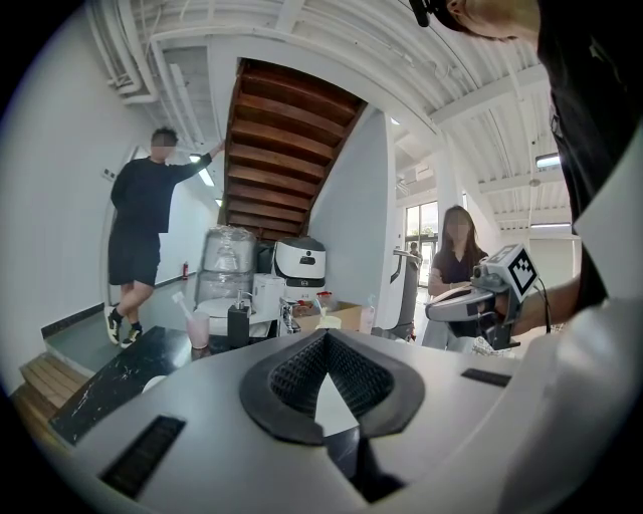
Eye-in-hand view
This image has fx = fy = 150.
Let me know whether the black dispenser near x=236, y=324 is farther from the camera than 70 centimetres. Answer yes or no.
no
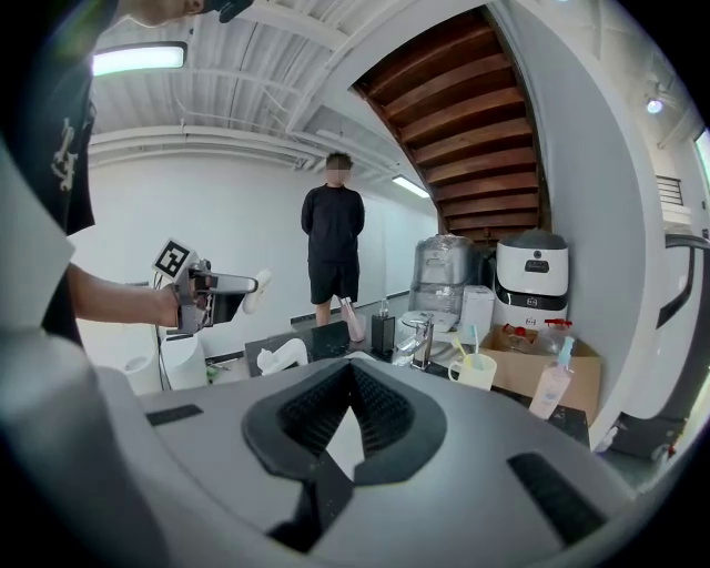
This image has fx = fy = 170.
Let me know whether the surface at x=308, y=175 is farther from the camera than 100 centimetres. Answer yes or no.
yes
